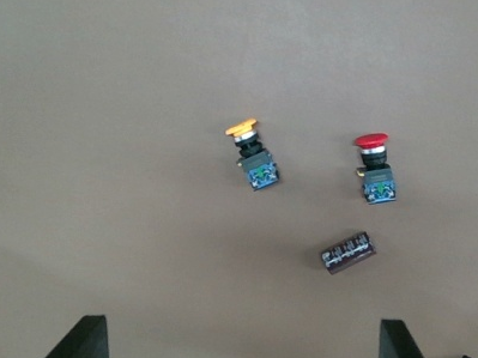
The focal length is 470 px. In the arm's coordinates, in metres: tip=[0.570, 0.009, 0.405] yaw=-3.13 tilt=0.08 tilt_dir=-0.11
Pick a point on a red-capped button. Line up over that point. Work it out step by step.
Red-capped button: pixel (369, 141)
Going straight down, the gripper lands at: (292, 175)
Error right in the image ≈ 0.090 m
Error up in the image ≈ 0.041 m
Image right, in the arm's axes = (cos(yaw), sin(yaw)) = (cos(-3.13), sin(-3.13)) = (-1.000, -0.012)
Image up, in the arm's axes = (-sin(yaw), cos(yaw)) = (0.012, -1.000)
Move = error right × image right + error up × image up = 0.090 × (-1.000, -0.012) + 0.041 × (0.012, -1.000) = (-0.090, -0.042) m
Goal = tip + move = (0.570, 0.009) + (-0.090, -0.042) = (0.480, -0.033) m
Length of the move = √((-0.090)² + (-0.042)²) = 0.099 m
Lined up before the move (within 0.02 m)? 0.099 ≥ 0.02, so no
